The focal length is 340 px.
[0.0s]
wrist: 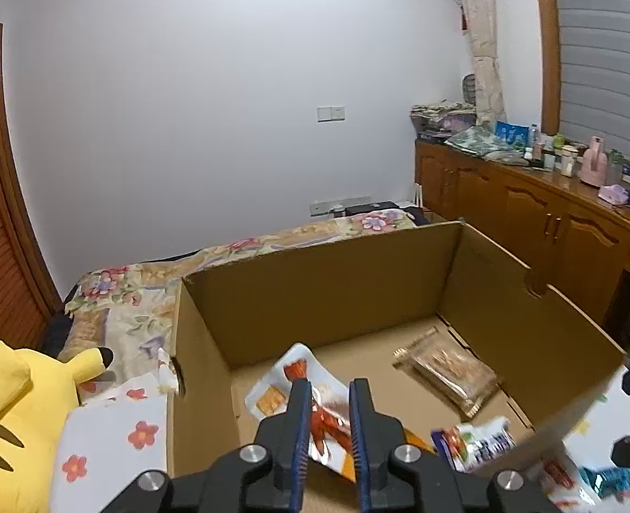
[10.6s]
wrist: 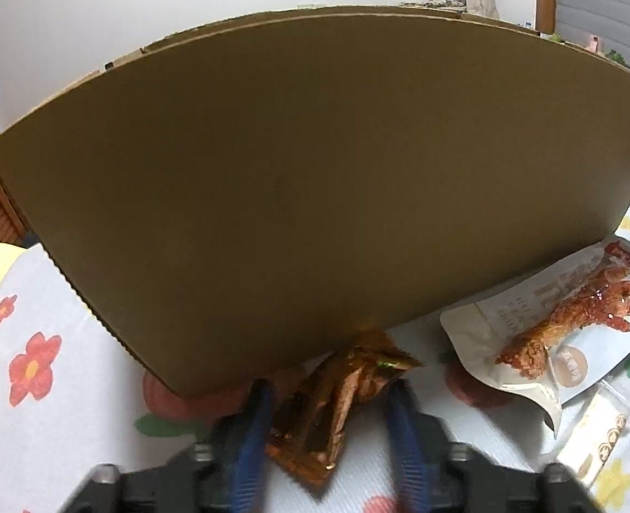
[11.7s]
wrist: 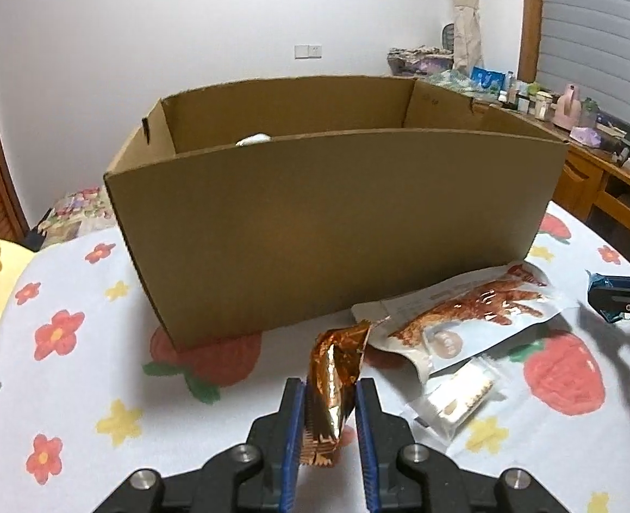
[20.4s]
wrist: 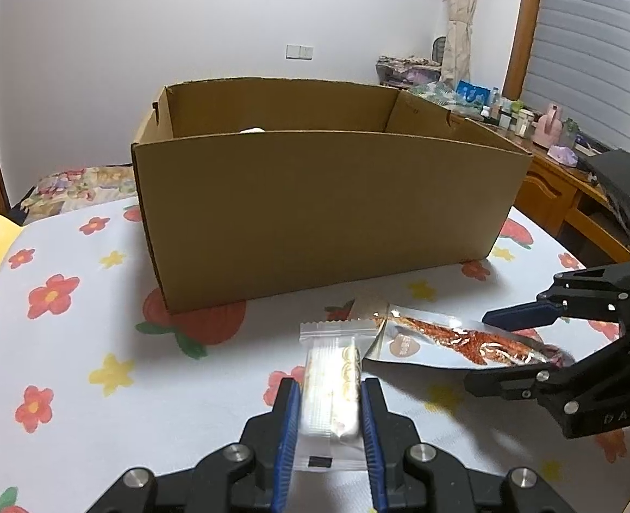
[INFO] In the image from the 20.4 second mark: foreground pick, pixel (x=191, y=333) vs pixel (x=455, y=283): pixel (x=191, y=333)
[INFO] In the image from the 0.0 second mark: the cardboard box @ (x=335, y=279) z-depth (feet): 1
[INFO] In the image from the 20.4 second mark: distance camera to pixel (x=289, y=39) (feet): 6
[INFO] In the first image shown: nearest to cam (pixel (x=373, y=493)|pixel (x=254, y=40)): pixel (x=373, y=493)
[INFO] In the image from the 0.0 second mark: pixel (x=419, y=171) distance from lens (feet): 7
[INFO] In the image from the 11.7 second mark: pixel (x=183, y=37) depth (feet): 5
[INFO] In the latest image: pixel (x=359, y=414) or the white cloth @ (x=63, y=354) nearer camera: pixel (x=359, y=414)
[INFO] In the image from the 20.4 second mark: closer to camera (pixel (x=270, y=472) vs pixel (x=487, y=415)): pixel (x=270, y=472)
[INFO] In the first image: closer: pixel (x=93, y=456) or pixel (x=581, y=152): pixel (x=93, y=456)
